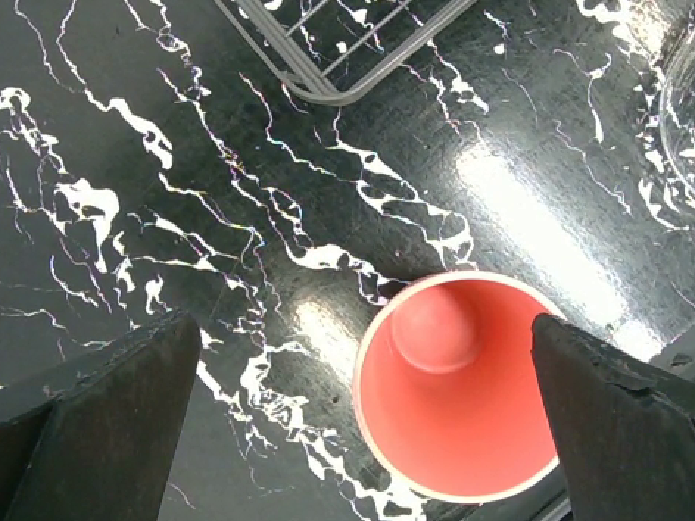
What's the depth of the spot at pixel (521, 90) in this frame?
Roughly 323mm from the viewpoint.
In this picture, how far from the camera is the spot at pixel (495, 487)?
Roughly 214mm.
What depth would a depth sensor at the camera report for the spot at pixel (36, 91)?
I'd say 343mm.
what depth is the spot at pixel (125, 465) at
It's about 108mm away.
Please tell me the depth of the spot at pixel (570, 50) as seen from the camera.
Somewhere near 319mm.
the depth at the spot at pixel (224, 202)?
About 340mm.
